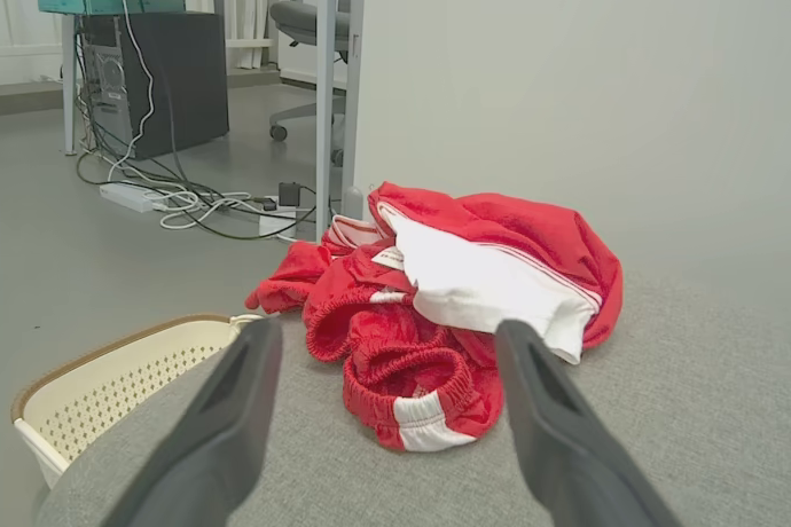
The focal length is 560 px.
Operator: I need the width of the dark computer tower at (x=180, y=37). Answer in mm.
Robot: 491 mm
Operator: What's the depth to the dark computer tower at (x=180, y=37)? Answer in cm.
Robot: I'd estimate 197.7 cm.
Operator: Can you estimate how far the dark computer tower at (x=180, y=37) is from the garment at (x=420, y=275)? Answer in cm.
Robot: It comes to 206.6 cm.
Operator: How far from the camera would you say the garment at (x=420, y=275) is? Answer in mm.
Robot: Approximately 305 mm.
